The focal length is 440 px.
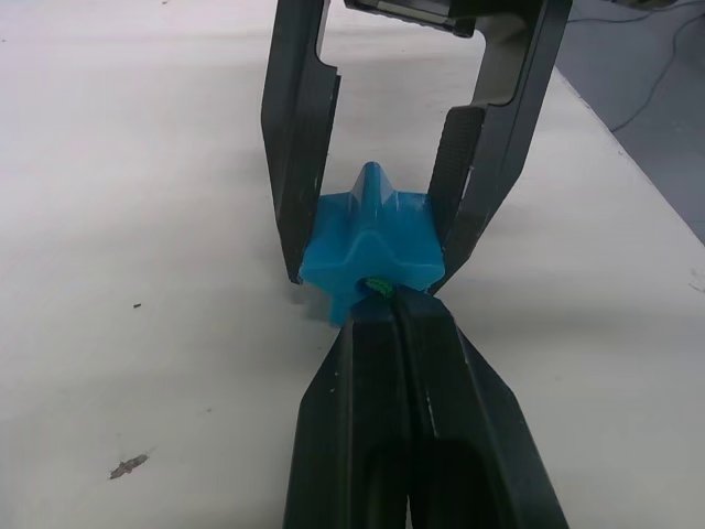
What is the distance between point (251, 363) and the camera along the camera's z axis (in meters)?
0.106

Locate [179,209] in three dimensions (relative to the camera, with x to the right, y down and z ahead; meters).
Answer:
(-0.056, -0.017, 0.141)

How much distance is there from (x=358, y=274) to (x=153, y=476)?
0.060 m

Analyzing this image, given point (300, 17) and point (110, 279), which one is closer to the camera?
point (300, 17)

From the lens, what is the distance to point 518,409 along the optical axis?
6.5cm

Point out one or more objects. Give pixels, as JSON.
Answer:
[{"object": "lace", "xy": [379, 287]}]

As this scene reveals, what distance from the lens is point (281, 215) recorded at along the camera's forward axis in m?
0.098

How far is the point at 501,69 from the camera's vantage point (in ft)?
0.315

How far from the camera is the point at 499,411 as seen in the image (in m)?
0.063

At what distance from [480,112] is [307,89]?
3.7 cm

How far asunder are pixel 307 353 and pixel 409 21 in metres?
0.084

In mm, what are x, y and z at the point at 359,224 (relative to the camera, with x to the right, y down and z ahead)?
(1, -8, 96)

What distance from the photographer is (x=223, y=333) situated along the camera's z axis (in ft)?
0.364

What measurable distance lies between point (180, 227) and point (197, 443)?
0.069 meters

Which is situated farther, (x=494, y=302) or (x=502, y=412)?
(x=494, y=302)

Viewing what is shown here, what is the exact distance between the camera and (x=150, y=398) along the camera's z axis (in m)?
0.100

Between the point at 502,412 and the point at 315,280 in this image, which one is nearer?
the point at 502,412

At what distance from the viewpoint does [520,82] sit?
9.0cm
